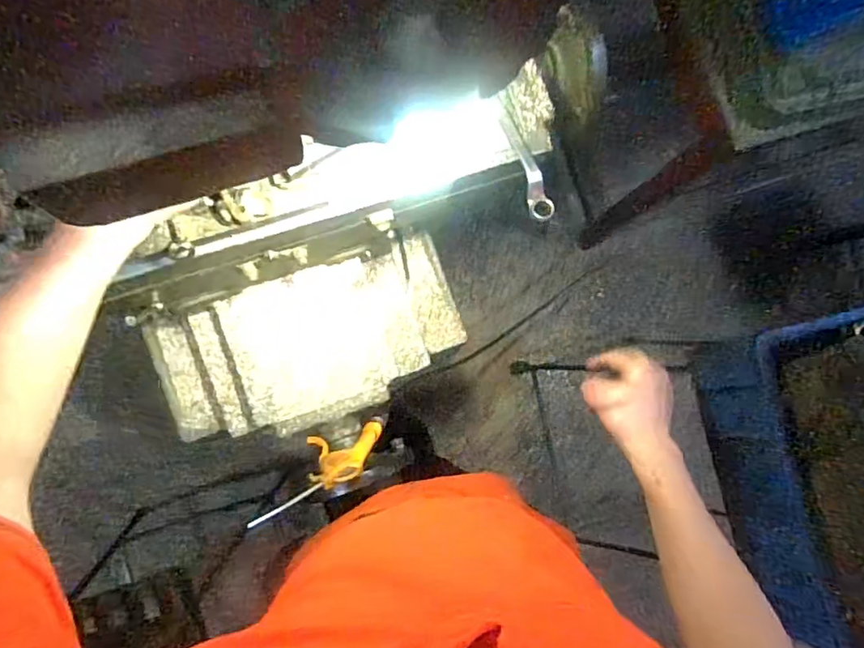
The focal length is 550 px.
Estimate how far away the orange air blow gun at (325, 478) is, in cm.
66.6
